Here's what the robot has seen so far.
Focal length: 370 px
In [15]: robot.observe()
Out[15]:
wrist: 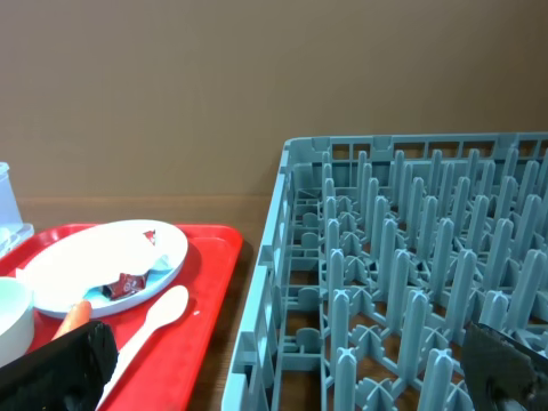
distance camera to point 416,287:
37.3 cm
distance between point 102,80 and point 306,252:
41.4 cm
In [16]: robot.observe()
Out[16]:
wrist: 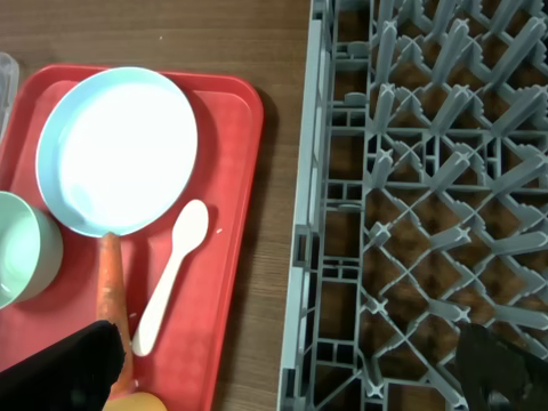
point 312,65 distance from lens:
27.6 cm
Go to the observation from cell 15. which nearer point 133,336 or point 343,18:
point 133,336
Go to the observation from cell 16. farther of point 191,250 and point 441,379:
point 191,250
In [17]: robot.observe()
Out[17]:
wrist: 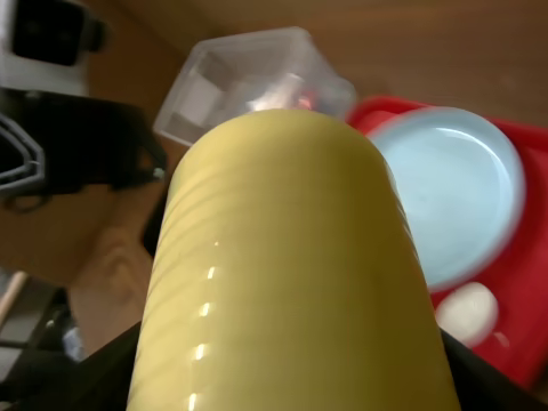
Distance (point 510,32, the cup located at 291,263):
42.0 cm
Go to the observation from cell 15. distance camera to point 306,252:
43.9 cm
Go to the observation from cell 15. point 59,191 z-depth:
67.3 cm
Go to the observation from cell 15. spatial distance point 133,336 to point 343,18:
47.0 cm
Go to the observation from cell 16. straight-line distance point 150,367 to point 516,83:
43.8 cm
